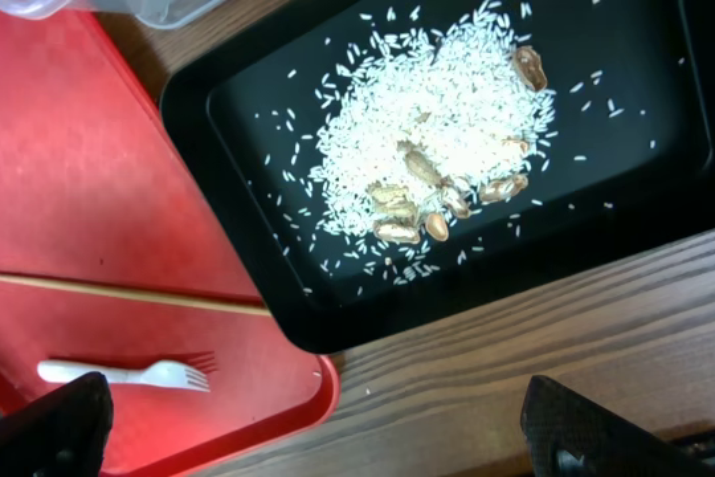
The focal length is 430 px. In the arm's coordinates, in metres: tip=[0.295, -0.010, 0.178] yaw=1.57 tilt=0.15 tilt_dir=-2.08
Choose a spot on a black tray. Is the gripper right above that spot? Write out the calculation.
Black tray: at (621, 37)
Where the gripper would land: (358, 191)
Error right in the picture: about 0.132 m
Error up in the picture: about 0.087 m
Picture right, in the arm's axes = (cos(yaw), sin(yaw)) = (cos(1.57), sin(1.57)) = (0.001, 1.000)
Picture up, in the arm's axes = (-sin(yaw), cos(yaw)) = (-1.000, 0.001)
Move = error right * picture right + error up * picture up = 0.132 * (0.001, 1.000) + 0.087 * (-1.000, 0.001) = (-0.087, 0.132) m
Target = tip + move = (0.295, -0.010) + (-0.087, 0.132) = (0.208, 0.122) m
Distance to move = sqrt((-0.087)^2 + 0.132^2) = 0.158 m
Lined up (within 0.02 m)? 0.158 >= 0.02, so no
